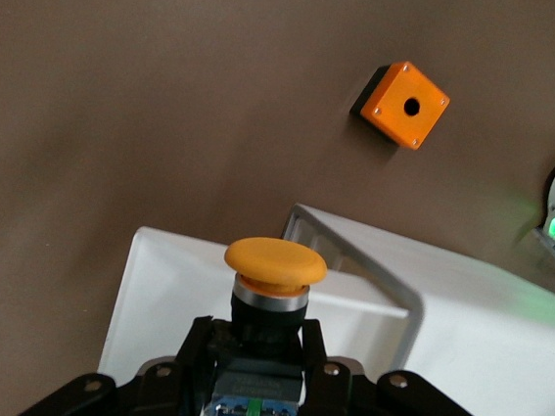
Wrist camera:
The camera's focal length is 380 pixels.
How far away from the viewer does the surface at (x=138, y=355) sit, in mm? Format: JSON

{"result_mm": 269}

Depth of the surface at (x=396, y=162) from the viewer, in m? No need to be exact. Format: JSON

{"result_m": 0.52}

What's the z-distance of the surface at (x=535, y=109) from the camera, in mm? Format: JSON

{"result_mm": 552}

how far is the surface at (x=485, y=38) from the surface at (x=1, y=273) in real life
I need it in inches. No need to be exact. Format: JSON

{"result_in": 27}

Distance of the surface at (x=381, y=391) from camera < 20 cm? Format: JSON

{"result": true}

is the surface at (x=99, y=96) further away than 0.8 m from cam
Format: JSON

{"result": false}

